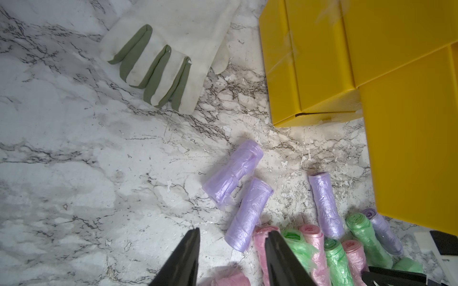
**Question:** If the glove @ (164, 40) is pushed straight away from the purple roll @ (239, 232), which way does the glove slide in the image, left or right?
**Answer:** left

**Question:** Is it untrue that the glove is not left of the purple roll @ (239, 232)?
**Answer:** yes

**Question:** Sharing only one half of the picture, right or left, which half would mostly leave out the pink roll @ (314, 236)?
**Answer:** left

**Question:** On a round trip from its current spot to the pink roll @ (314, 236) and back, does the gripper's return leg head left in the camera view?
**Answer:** yes

